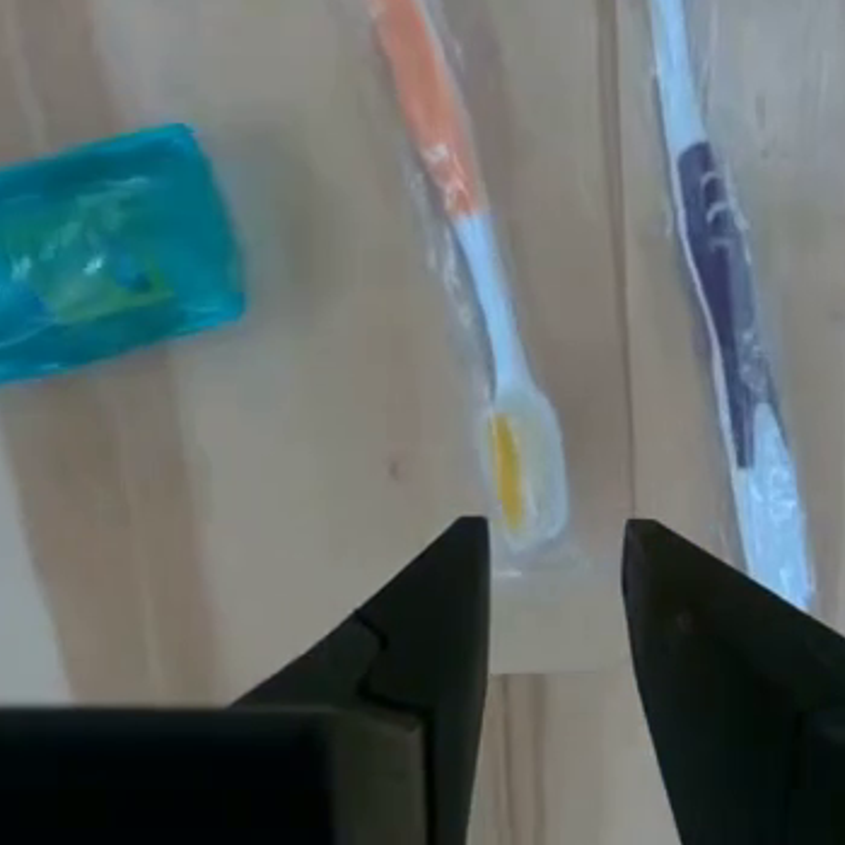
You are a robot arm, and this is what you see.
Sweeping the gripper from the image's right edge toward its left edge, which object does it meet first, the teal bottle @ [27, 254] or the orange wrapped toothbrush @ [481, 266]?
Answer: the orange wrapped toothbrush
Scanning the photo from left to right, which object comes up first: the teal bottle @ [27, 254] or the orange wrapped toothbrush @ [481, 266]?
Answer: the teal bottle
